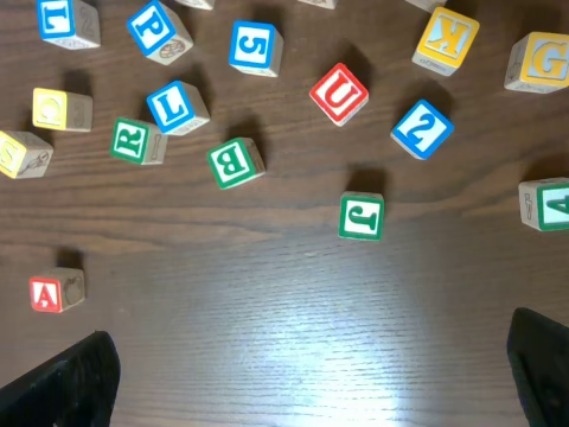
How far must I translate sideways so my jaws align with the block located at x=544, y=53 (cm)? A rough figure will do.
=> 15 cm to the right.
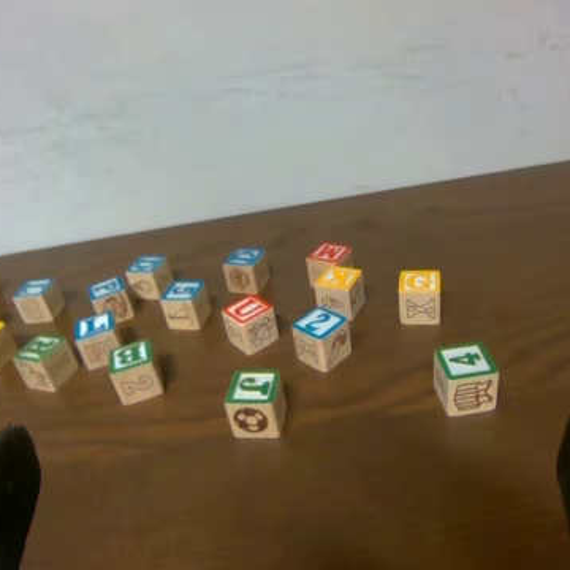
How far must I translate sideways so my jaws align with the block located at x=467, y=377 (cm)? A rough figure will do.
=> 10 cm to the right.
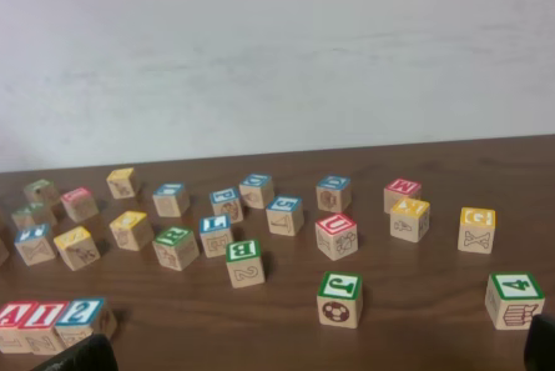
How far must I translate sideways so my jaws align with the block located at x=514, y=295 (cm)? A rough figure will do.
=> 15 cm to the right.
